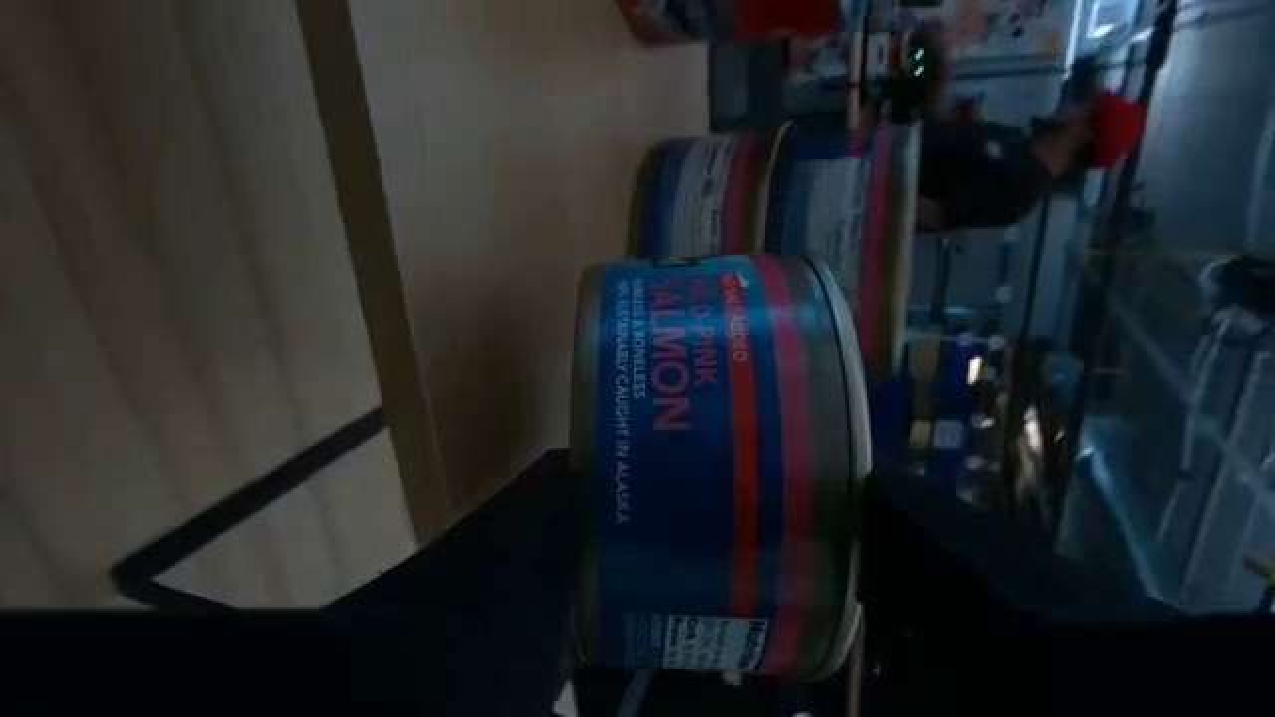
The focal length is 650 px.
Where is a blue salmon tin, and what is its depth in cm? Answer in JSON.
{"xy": [722, 463], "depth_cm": 9.2}
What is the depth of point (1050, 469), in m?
3.891
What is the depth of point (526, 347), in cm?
15.8
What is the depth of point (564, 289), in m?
0.174
